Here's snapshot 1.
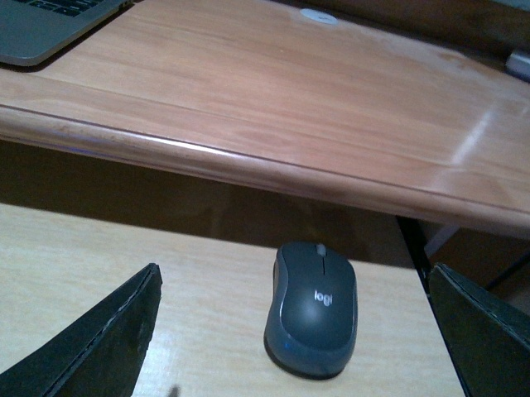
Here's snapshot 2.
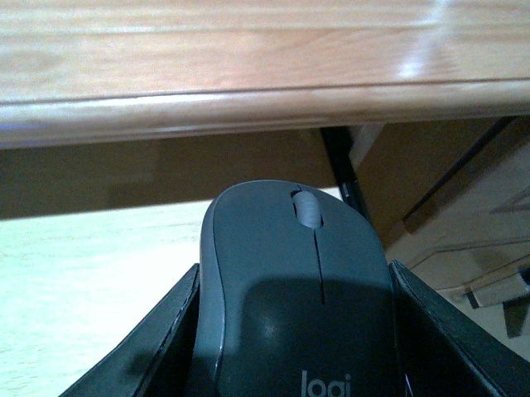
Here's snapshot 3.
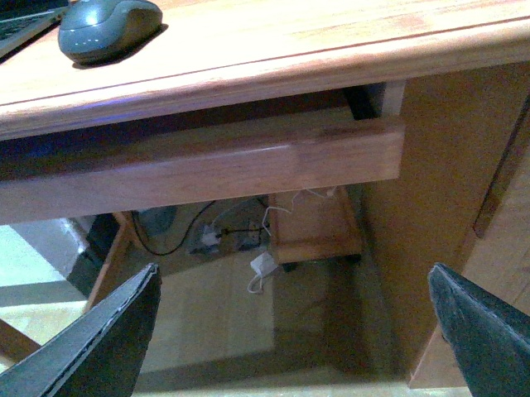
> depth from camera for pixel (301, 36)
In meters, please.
0.225 metres
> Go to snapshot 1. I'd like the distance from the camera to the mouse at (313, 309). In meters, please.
0.190 metres
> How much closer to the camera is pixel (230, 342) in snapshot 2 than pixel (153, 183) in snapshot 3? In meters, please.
0.190 metres
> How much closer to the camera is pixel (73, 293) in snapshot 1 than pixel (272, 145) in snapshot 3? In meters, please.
0.036 metres
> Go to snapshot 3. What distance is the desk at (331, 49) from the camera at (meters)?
0.202 metres
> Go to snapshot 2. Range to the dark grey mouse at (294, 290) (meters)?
0.078 metres
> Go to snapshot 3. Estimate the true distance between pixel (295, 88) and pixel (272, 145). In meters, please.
0.045 metres
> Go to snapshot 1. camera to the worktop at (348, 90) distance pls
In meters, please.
0.344 metres
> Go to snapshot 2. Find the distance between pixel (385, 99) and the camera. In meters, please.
0.144 metres
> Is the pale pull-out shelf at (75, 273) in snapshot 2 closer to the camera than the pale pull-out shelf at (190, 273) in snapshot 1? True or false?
True
